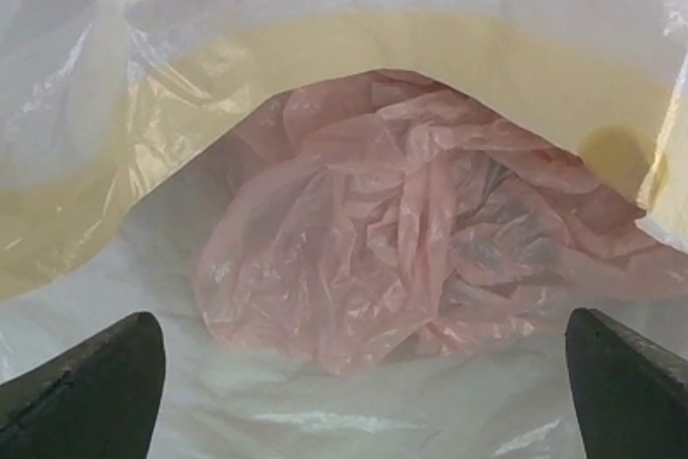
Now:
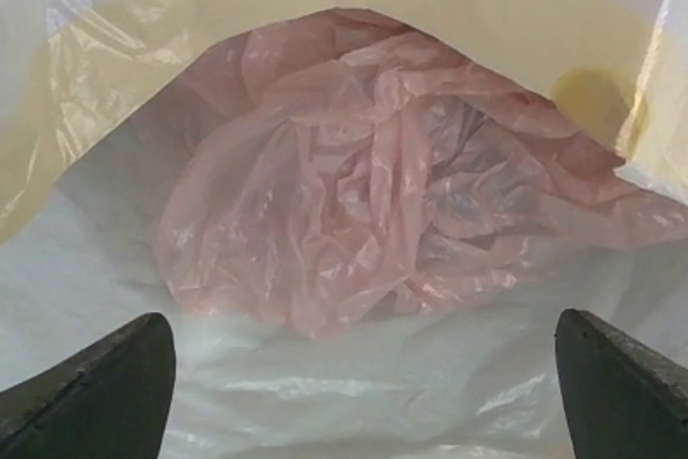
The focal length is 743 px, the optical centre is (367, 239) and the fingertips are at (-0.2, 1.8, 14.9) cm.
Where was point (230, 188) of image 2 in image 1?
[267, 228]
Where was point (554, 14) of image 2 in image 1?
[580, 80]
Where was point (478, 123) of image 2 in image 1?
[502, 177]
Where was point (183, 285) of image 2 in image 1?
[217, 318]
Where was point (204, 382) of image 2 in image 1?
[232, 411]
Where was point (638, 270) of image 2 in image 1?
[652, 323]
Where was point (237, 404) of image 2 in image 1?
[262, 434]
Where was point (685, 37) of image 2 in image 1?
out of view
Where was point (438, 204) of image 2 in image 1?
[462, 252]
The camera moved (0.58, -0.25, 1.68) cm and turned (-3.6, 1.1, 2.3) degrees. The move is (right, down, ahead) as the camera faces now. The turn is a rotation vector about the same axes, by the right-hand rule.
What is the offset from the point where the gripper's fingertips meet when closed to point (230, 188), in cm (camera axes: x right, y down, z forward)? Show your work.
Same point in image 1: (267, 228)
Lens distortion: small
With the camera's turn undone = (267, 228) rotated by (3.6, -1.1, -2.3) degrees = (251, 185)
Shift in x = 251 - 230 = 21 px
Pixels from centre = 251 - 367 = -116 px
Depth = (focal length × move right - pixels from centre × move ahead) / shift = (743 × 0.58 - (-116) × 1.68) / 21 = (430.94 - (-194.88)) / 21 = 625.82 / 21 = 29.8 cm
Right of the camera = (x - centre x) × depth / focal length = (230 - 367) × 29.8 / 743 = -5.5 cm
Down from the camera = (y - centre y) × depth / focal length = (188 - 239) × 29.8 / 743 = -2.0 cm
From the fingertips = (right, down, depth) - fingertips = (-5.5, -2.0, 29.8) - (-0.2, 1.8, 14.9) = (-5.3, -3.8, 14.9) cm
Would closing now pinch that exact spot? no
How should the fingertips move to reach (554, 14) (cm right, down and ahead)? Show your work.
Same point in image 1: (580, 80)
Lens distortion: small, but the point shifts too little to triangulate reliably
Estimated depth ≈ 15.7 cm
Right of the camera = (x - centre x) × depth / focal length = (554 - 367) × 15.7 / 743 = 4.0 cm
Down from the camera = (y - centre y) × depth / focal length = (14 - 239) × 15.7 / 743 = -4.8 cm
From the fingertips = (right, down, depth) - fingertips = (4.0, -4.8, 15.7) - (-0.2, 1.8, 14.9) = (4.2, -6.6, 0.8) cm
Would closing now pinch that exact spot? no
